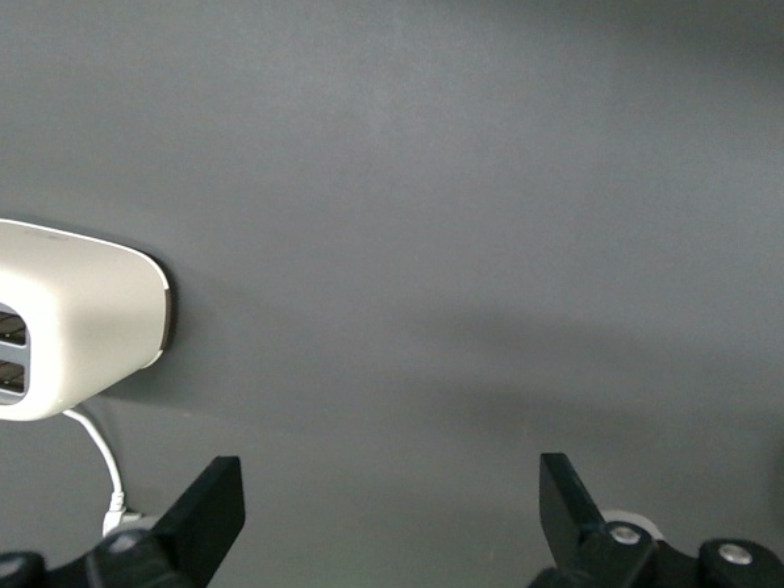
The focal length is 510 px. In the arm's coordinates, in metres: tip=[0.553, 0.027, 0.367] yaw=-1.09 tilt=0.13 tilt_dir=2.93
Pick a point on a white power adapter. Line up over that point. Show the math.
White power adapter: pixel (79, 321)
Where the gripper would land: (443, 288)
Error right in the picture ≈ -0.292 m
Error up in the picture ≈ 0.000 m
Picture right, in the arm's axes = (cos(yaw), sin(yaw)) = (cos(-1.09), sin(-1.09)) = (0.462, -0.887)
Picture up, in the arm's axes = (-sin(yaw), cos(yaw)) = (0.887, 0.462)
Move = error right · picture right + error up · picture up = -0.292 · (0.462, -0.887) + 0.000 · (0.887, 0.462) = (-0.135, 0.259) m
Goal = tip + move = (0.553, 0.027) + (-0.135, 0.259) = (0.418, 0.286) m
Length of the move = √((-0.135)² + 0.259²) = 0.292 m
Lined up already (within 0.02 m)? 0.292 ≥ 0.02, so no
